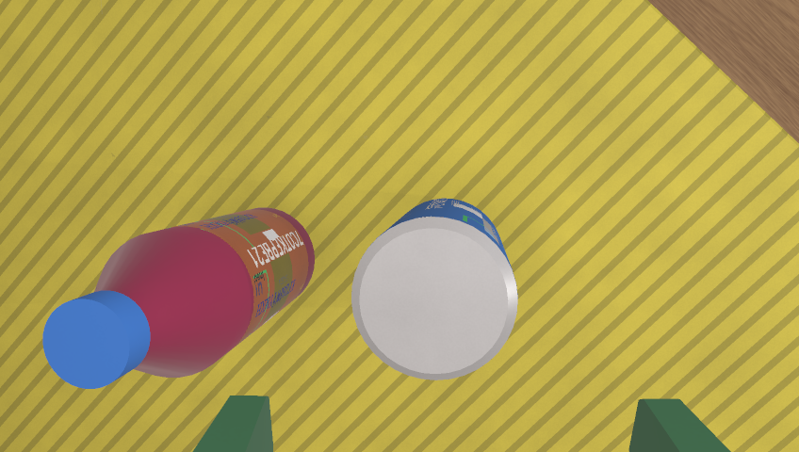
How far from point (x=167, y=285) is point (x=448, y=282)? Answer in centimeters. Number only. 10.5
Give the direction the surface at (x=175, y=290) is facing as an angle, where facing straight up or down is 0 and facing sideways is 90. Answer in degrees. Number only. 63
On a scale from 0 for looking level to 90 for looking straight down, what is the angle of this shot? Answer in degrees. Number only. 81
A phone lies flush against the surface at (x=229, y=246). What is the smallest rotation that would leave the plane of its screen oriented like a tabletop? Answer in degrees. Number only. 89
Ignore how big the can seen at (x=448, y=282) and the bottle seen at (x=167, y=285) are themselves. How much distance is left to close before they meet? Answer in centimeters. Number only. 4.5
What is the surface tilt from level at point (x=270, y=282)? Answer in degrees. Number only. 90
